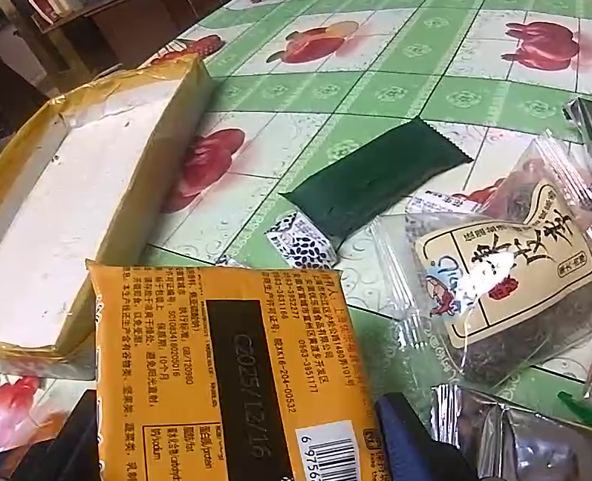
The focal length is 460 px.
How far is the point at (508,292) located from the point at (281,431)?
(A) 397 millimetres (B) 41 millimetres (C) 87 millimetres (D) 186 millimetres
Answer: C
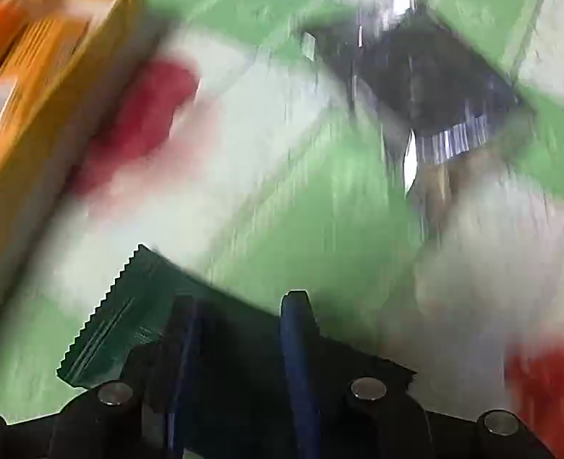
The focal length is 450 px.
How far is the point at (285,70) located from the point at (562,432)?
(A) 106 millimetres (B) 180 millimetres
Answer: B
